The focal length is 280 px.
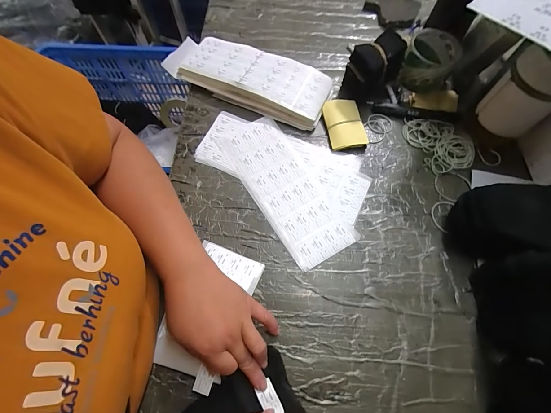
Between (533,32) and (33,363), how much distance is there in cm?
56.8

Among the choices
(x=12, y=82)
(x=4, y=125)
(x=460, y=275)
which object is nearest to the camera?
(x=4, y=125)

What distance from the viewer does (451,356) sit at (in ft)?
1.160

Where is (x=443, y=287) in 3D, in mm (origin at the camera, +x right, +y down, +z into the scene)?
(229, 110, 387)

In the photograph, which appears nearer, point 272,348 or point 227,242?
point 272,348

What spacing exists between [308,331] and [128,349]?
20.8 cm

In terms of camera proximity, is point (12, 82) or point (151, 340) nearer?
point (12, 82)

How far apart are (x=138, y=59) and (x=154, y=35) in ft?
2.461

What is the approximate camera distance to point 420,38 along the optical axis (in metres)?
0.475

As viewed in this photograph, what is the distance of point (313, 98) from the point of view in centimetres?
47.7

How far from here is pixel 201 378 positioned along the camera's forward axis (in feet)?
1.077

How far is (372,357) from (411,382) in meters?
0.051

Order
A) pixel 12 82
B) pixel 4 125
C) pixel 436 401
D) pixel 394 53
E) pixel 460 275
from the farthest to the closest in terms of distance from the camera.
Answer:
1. pixel 394 53
2. pixel 460 275
3. pixel 436 401
4. pixel 12 82
5. pixel 4 125

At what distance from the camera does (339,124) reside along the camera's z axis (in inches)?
18.68

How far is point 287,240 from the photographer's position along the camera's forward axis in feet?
1.352

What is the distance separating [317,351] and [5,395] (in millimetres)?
292

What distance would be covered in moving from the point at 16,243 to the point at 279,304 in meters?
0.279

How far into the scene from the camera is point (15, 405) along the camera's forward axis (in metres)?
0.179

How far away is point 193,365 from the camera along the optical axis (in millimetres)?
338

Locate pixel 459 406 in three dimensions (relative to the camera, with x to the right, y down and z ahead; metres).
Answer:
(0.215, 0.233, 0.332)

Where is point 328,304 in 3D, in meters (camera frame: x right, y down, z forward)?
(0.070, 0.130, 0.379)

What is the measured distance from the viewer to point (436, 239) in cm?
41.4

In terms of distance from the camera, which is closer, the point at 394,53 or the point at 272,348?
the point at 272,348
